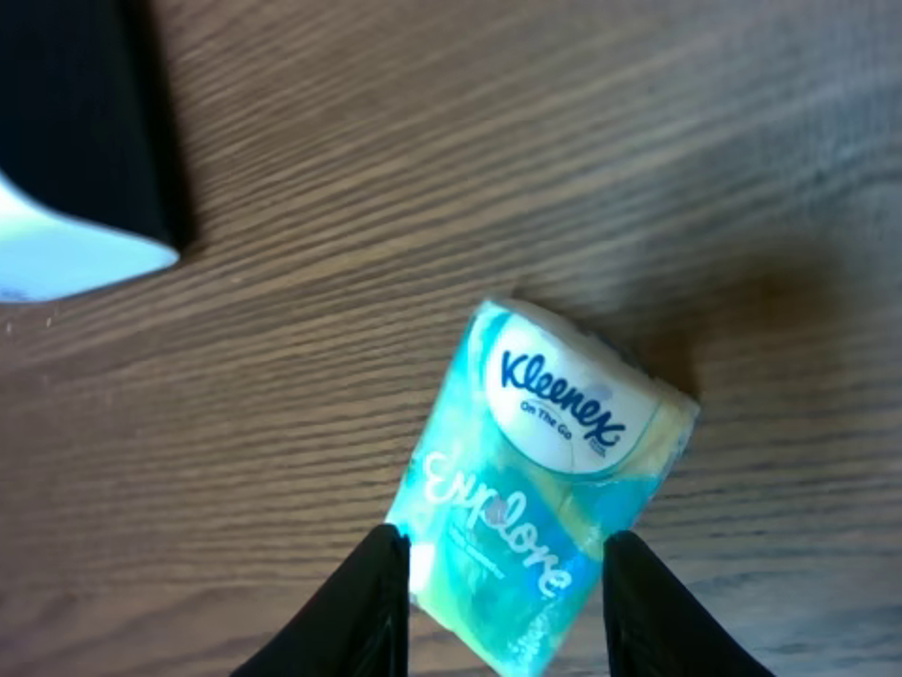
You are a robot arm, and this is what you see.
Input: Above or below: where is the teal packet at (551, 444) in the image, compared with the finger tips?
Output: Above.
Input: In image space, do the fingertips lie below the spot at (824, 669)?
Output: No.
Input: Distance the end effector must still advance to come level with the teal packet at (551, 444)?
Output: 1.2 in.
